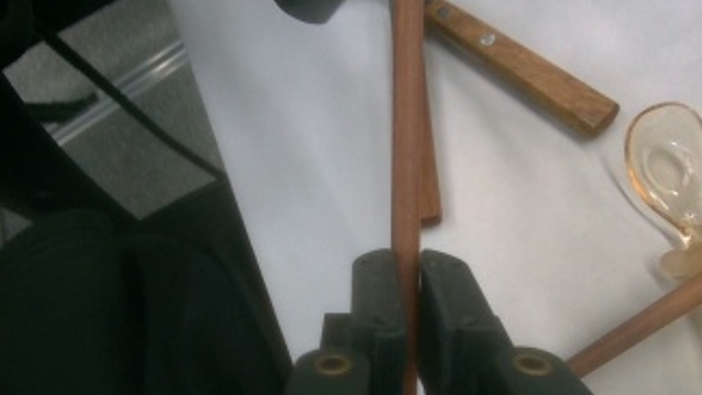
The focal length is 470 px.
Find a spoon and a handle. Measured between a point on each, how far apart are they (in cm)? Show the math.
Spoon: at (672, 156), depth ≈ 17.2 cm
Handle: at (567, 98), depth ≈ 18.0 cm
Gap across the image ≈ 4.3 cm
Depth gap = 18.0 - 17.2 = 0.8 cm
Distance = √(gap across the image² + depth gap²) = √(4.3² + 0.8²) = 4.4 cm
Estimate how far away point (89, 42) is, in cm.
129.8
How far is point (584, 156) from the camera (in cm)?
18.2
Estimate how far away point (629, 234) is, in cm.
16.8
